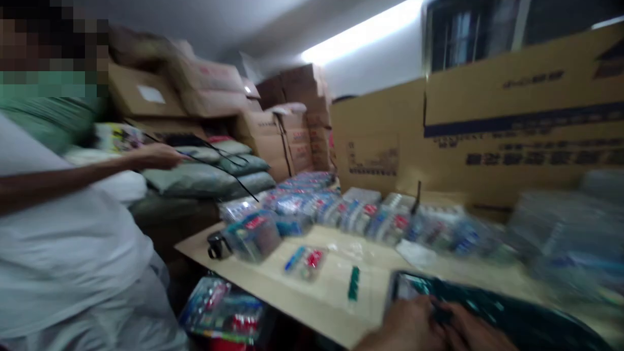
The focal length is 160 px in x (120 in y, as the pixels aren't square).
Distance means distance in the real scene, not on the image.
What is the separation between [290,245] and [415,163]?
0.655 meters

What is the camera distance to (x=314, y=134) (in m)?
2.288

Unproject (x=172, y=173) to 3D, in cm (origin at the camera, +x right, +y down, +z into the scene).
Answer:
(-76.4, -1.5, 86.7)

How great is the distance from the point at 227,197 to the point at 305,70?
2047mm

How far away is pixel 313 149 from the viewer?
244.7cm

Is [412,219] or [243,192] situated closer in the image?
[412,219]

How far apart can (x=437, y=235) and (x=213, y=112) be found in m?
1.717

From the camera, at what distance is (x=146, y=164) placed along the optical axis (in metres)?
0.433

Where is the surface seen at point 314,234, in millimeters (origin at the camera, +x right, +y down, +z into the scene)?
(11, 333, 688)

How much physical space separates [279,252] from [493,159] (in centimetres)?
84.5

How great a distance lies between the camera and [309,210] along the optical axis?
2.498 feet

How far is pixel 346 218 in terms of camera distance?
0.624 m

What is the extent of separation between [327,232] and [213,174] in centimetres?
81.8

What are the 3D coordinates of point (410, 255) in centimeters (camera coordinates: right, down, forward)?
(29.0, 31.2, 47.7)

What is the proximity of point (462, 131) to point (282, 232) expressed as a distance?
81.9 cm

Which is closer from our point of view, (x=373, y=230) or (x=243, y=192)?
(x=373, y=230)

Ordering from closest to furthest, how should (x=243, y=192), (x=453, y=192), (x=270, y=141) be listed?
1. (x=453, y=192)
2. (x=243, y=192)
3. (x=270, y=141)

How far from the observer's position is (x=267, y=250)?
583mm

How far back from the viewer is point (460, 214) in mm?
589

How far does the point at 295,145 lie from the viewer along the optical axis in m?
1.974

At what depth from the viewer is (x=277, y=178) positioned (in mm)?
1763

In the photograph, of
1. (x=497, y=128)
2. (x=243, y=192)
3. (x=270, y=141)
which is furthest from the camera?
(x=270, y=141)

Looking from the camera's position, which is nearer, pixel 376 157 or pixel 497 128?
pixel 497 128
